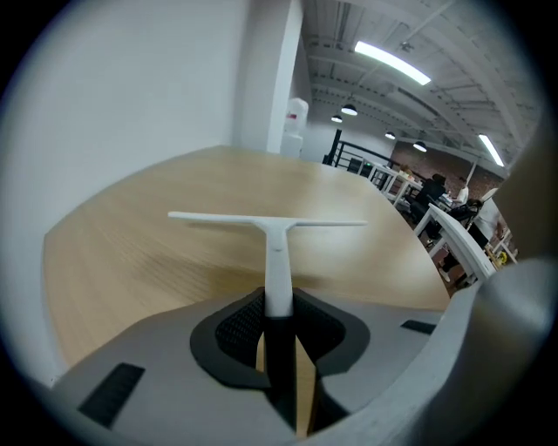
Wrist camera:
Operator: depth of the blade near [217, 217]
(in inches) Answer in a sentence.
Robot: The blade near [217, 217] lies at roughly 8.5 inches from the camera.
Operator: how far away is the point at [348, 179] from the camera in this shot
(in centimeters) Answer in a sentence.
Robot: The range from the camera to the point at [348, 179] is 59.1 centimeters.
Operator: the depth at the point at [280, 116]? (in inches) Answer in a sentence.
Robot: The distance between the lens and the point at [280, 116] is 43.6 inches.
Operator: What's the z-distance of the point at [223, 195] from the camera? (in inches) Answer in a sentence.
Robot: Seen from the camera, the point at [223, 195] lies at a depth of 11.4 inches.
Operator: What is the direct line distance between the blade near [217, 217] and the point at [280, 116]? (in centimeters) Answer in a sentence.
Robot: A straight line from the blade near [217, 217] to the point at [280, 116] would be 138.7 centimeters long.
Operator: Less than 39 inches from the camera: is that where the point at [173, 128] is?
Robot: yes
